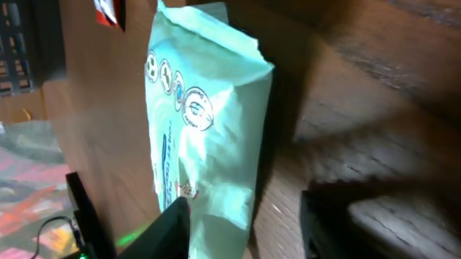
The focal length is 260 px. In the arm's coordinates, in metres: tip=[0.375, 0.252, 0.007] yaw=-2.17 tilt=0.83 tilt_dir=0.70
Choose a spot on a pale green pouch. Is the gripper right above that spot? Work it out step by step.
Pale green pouch: at (209, 70)
Spot straight below the gripper: (251, 209)
Offset right in the picture ~ -0.008 m
Offset up in the picture ~ 0.052 m
Picture right, in the arm's axes = (cos(yaw), sin(yaw)) = (cos(-2.17), sin(-2.17)) = (-0.564, -0.826)
Picture up, in the arm's axes = (-sin(yaw), cos(yaw)) = (0.826, -0.564)
Move = offset right * picture right + offset up * picture up = -0.008 * (-0.564, -0.826) + 0.052 * (0.826, -0.564) = (0.047, -0.023) m
New position = tip + move = (0.375, 0.252) + (0.047, -0.023) = (0.422, 0.229) m
Distance to move = sqrt(0.047**2 + (-0.023)**2) = 0.052 m
Lined up (within 0.02 m)? 0.052 >= 0.02, so no
